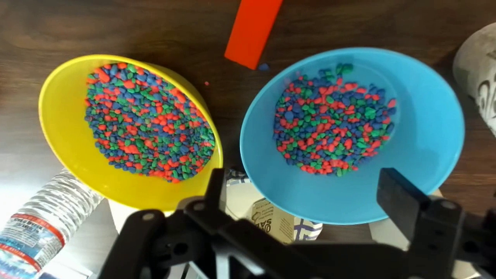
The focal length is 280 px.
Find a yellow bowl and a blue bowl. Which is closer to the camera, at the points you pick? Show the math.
Yellow bowl: at (66, 106), depth ≈ 28.1 cm
Blue bowl: at (424, 109), depth ≈ 22.9 cm
Comparison: 22.9 < 28.1
Closer: blue bowl
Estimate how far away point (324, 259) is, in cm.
8.7
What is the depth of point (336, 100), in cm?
26.9
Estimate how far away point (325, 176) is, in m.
0.312
